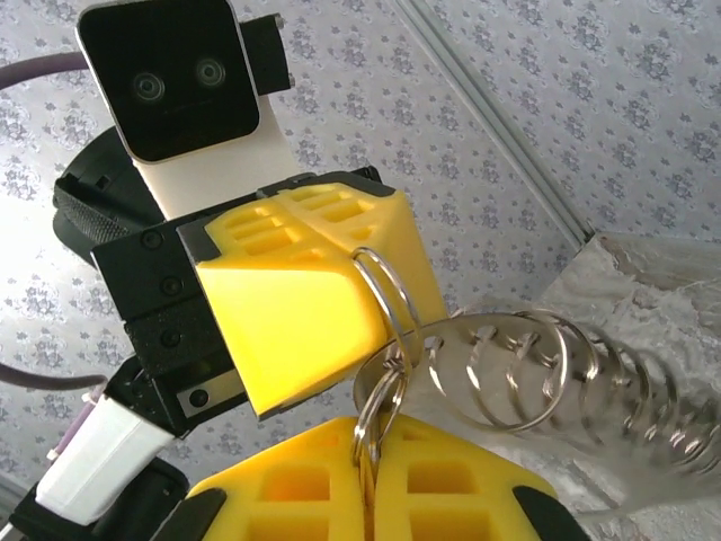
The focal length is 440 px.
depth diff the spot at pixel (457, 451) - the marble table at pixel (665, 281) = -58.1 cm
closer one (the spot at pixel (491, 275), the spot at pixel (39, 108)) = the spot at pixel (39, 108)
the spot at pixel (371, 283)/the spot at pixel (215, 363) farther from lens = the spot at pixel (215, 363)
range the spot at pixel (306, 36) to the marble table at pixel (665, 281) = 68.2 cm
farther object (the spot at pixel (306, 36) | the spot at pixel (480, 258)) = the spot at pixel (480, 258)
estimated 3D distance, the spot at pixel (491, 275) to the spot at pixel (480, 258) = 4.4 cm
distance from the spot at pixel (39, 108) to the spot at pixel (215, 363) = 70.2 cm
